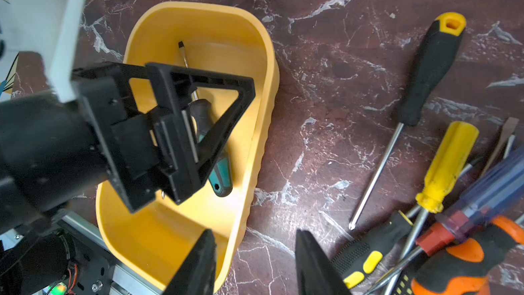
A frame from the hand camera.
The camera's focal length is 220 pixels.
**Question:** Is the yellow-handled screwdriver @ (455, 148) to your left, gripper-wise?
A: No
B: Yes
**Answer:** A

**Question:** Estimate how far from the lens the yellow-handled screwdriver @ (455, 148) is.
A: 17.1 cm
B: 3.7 cm
C: 36.4 cm
D: 8.0 cm
**Answer:** A

